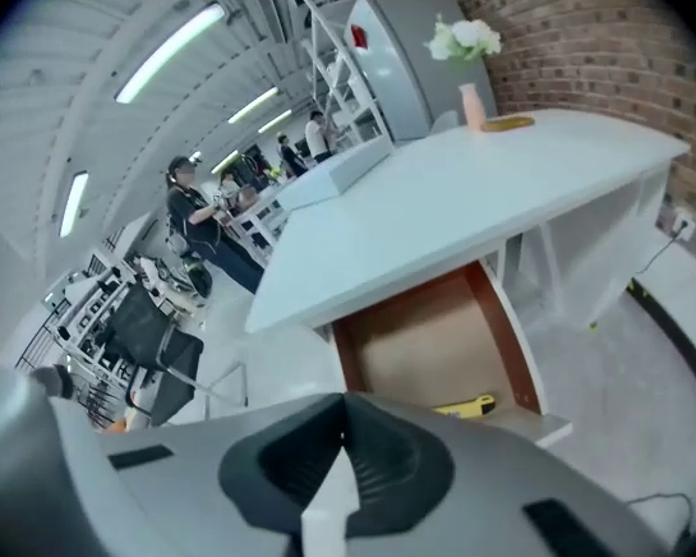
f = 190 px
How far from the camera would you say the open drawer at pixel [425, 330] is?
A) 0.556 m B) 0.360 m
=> B
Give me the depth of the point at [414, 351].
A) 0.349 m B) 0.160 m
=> A
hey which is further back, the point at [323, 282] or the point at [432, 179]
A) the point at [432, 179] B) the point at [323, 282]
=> A
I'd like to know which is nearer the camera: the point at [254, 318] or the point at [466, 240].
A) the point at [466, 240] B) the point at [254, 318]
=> A
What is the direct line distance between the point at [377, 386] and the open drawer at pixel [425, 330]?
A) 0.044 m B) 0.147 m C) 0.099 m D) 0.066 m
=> B
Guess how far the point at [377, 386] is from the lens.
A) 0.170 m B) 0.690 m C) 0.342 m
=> C
